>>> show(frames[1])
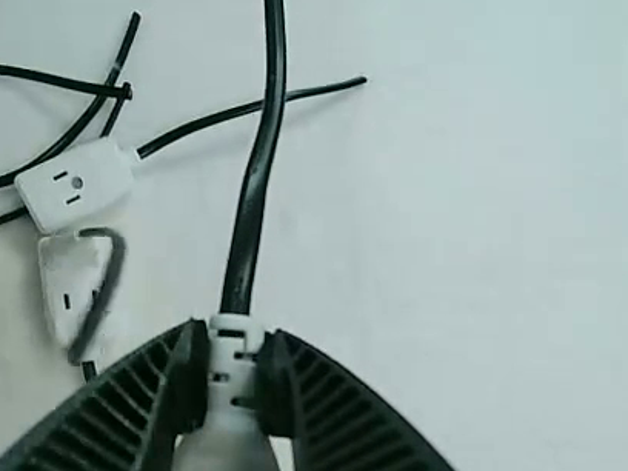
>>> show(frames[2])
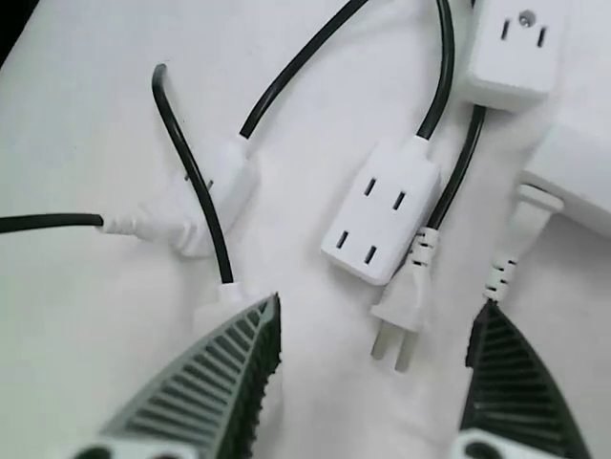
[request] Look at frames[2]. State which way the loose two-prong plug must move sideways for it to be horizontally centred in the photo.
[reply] left
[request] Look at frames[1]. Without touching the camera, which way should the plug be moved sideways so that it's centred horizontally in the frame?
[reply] right
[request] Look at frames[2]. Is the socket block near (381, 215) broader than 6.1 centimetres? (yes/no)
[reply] no
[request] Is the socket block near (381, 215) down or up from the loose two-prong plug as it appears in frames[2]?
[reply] up
